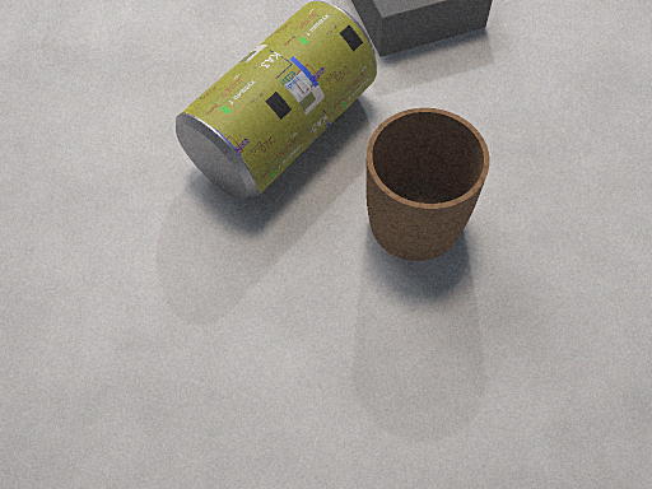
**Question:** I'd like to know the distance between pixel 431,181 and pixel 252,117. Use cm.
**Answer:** 11.9

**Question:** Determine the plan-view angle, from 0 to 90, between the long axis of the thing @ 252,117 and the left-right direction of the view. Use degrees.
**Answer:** 50

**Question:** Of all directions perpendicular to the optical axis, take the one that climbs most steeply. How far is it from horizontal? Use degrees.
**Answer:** 27

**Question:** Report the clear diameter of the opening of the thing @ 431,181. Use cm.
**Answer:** 5.8

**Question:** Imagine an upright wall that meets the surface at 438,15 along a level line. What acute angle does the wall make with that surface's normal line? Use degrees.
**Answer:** 90

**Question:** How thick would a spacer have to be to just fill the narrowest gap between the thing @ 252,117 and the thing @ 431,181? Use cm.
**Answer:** 4.4

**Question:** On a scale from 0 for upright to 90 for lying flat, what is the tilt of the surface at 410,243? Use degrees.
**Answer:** 4

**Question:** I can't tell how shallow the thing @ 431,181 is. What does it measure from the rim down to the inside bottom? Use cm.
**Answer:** 6.3

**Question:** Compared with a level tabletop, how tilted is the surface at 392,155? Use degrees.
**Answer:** 88

